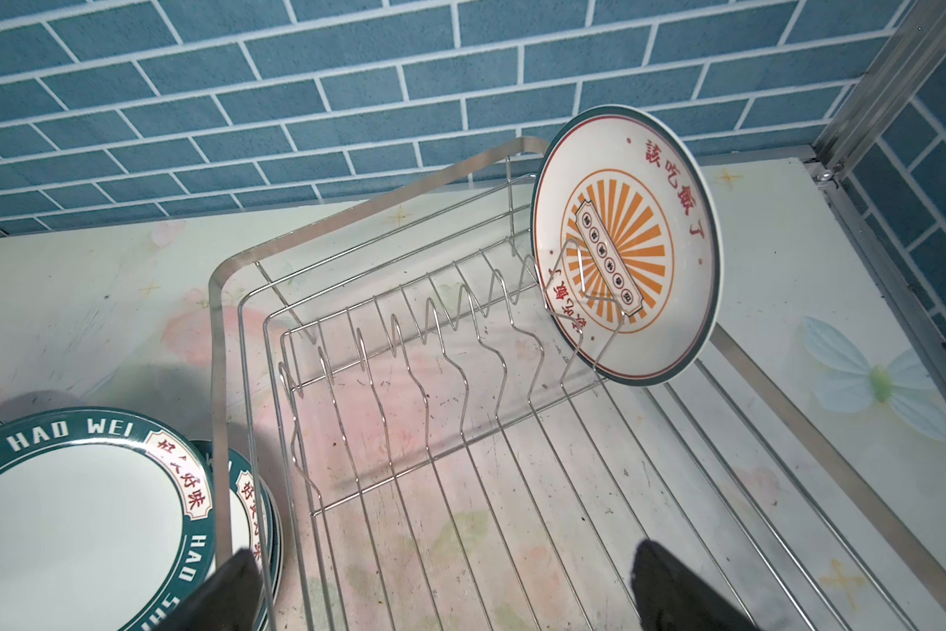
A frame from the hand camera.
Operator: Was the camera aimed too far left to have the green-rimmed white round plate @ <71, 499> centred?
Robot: no
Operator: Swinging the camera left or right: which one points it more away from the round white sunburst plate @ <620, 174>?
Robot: left
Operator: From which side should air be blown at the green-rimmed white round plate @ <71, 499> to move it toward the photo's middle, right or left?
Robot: left
